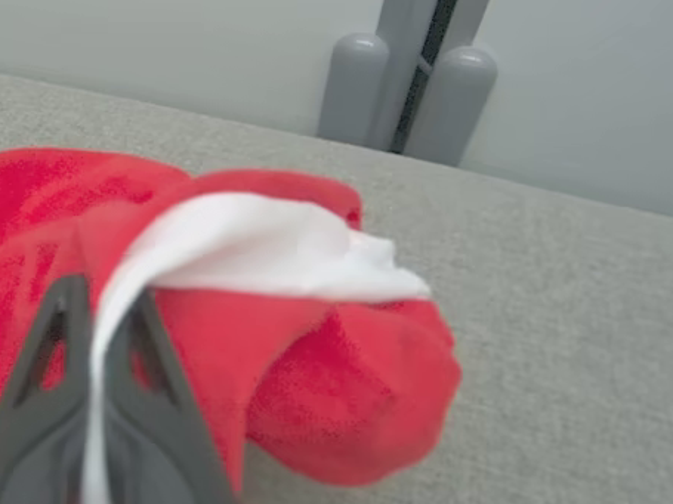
farthest of pixel column 614, row 485 and pixel column 500, row 312 = pixel column 500, row 312
pixel column 51, row 6–pixel column 500, row 312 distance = 47.5 cm
pixel column 51, row 6 vs pixel column 586, row 387 depth delta = 33.2 cm
distance from camera to pixel column 617, row 67 = 54.1 cm
depth order pixel column 259, row 120 vs pixel column 564, row 368 - farther = pixel column 259, row 120
